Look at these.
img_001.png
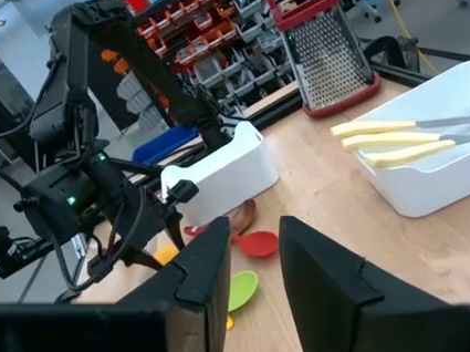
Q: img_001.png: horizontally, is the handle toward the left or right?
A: right
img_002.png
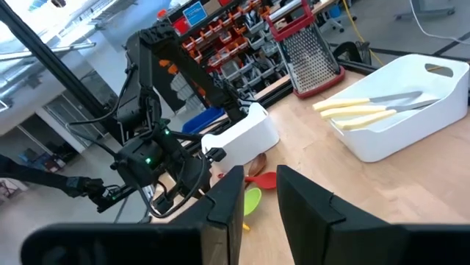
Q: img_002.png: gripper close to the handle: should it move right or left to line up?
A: right
